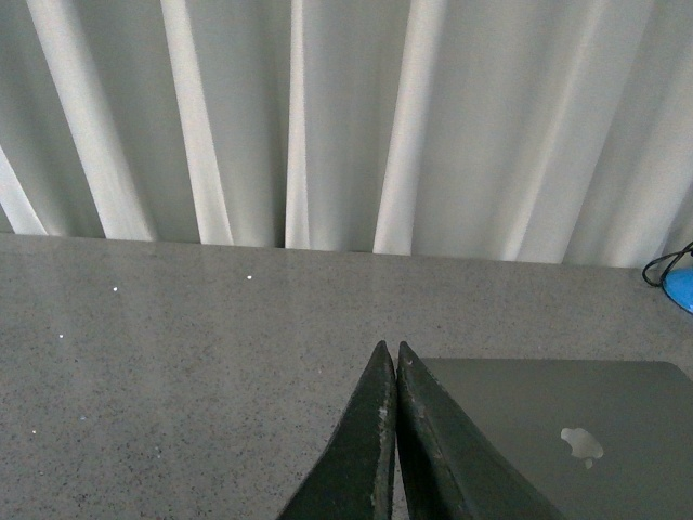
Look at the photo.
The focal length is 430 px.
Roughly how much farther back than the spot at (426,36) is the spot at (363,216)? A rough figure will do. Answer in a sentence. -> It's 19 cm farther away.
Roughly how much farther back than the spot at (379,328) is the spot at (511,233)? A rough figure will do. Answer in a sentence. -> It's 14 cm farther away.
Roughly how much farther back than the spot at (446,368) is the spot at (652,320)? A rough figure will do. Answer in a sentence. -> It's 10 cm farther away.
